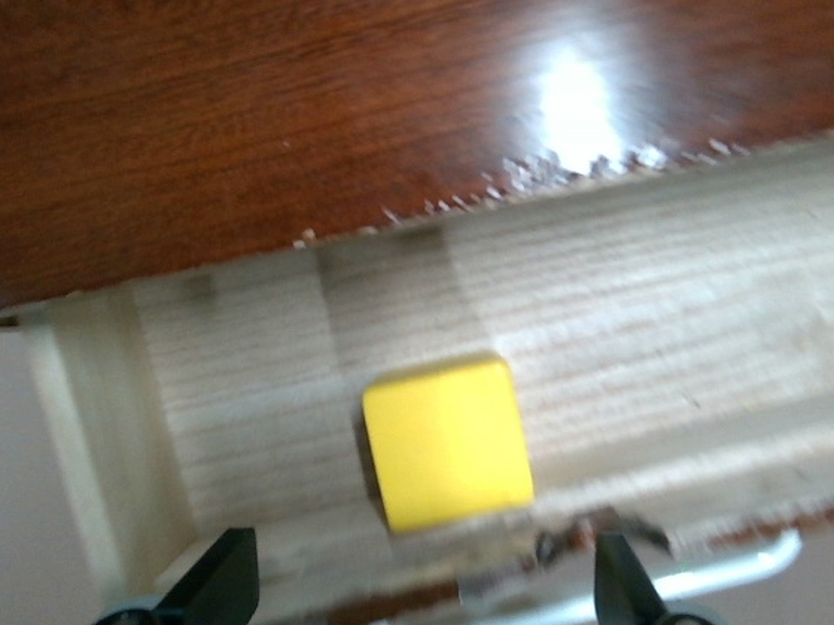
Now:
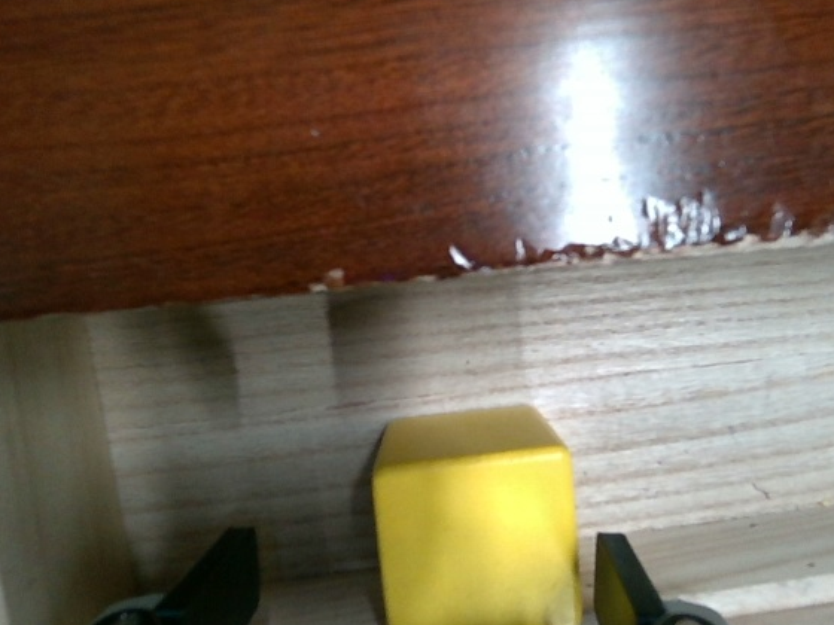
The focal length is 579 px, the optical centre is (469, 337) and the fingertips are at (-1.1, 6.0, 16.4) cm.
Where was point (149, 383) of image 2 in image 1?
[191, 362]
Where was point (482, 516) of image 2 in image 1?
[447, 419]
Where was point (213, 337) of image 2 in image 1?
[237, 320]
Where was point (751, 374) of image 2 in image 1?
[669, 305]
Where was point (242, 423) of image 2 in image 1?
[265, 386]
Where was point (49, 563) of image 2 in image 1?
[132, 496]
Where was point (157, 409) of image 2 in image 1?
[198, 382]
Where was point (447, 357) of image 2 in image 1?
[420, 317]
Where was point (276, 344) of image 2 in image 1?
[285, 321]
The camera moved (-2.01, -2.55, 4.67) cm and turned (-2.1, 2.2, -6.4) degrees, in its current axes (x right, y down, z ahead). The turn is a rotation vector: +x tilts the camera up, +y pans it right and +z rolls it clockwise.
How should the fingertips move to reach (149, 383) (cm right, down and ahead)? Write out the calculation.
Same point in image 1: (191, 362)
Lens distortion: small
Corrected for the turn = (191, 362) rotated by (2.1, -2.2, 6.4) degrees = (163, 308)
Disparity in y = 308 - 383 = -75 px
Pixels from centre = 308 - 337 = -29 px
Depth = (focal length * move down - pixels from centre * move ahead) / disparity = (579 * (-2.55) - (-29) * 4.67) / (-75) = (-1476.45 - (-135.43)) / (-75) = -1341.02 / (-75) = 17.9 cm
Right of the camera = (x - centre x) * depth / focal length = (149 - 469) * 17.9 / 579 = -9.9 cm
Down from the camera = (y - centre y) * depth / focal length = (383 - 337) * 17.9 / 579 = 1.4 cm
From the fingertips = (right, down, depth) - fingertips = (-9.9, 1.4, 17.9) - (-1.1, 6.0, 16.4) = (-8.8, -4.6, 1.5) cm
Between the fingers? no
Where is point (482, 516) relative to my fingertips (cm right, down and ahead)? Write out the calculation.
Same point in image 1: (447, 419)
Lens distortion: small
Corrected for the turn = (447, 419) rotated by (2.1, -2.2, 6.4) degrees = (417, 393)
Disparity in y = 393 - 516 = -123 px
Pixels from centre = 393 - 337 = 56 px
Depth = (focal length * move down - pixels from centre * move ahead) / disparity = (579 * (-2.55) - 56 * 4.67) / (-123) = (-1476.45 - 261.52) / (-123) = -1737.97 / (-123) = 14.1 cm
Right of the camera = (x - centre x) * depth / focal length = (482 - 469) * 14.1 / 579 = 0.3 cm
Down from the camera = (y - centre y) * depth / focal length = (516 - 337) * 14.1 / 579 = 4.4 cm
From the fingertips = (right, down, depth) - fingertips = (0.3, 4.4, 14.1) - (-1.1, 6.0, 16.4) = (1.4, -1.6, -2.3) cm
Between the fingers? no
